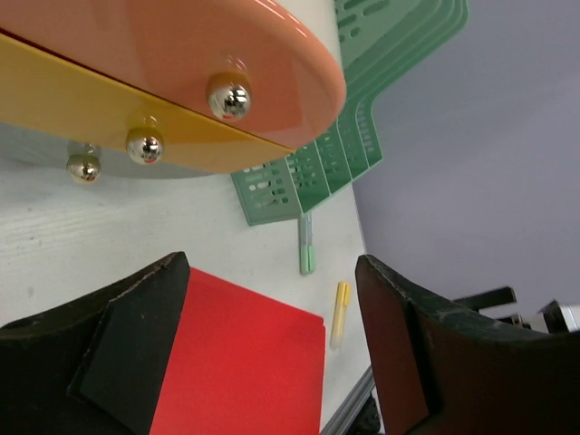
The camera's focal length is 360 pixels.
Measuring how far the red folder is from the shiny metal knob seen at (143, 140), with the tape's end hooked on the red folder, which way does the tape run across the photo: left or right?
Left.
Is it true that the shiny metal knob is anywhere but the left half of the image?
No.
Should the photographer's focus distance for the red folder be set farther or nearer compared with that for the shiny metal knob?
Farther.
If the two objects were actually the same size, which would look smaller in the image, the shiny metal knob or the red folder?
The red folder.
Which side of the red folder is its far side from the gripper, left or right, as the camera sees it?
Left.
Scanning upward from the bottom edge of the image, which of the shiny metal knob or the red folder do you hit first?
The red folder.
